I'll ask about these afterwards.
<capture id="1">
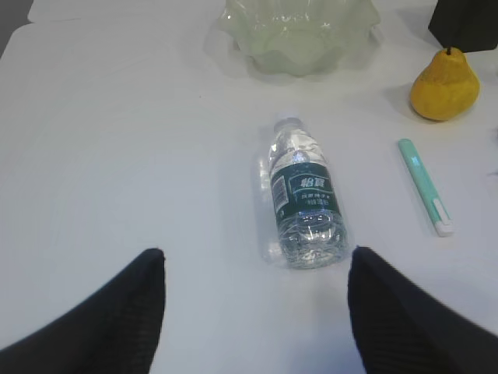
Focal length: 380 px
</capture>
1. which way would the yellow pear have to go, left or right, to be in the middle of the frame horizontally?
Left.
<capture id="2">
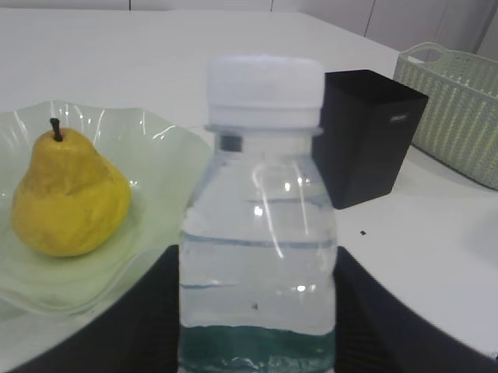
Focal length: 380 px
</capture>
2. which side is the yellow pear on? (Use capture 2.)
Left.
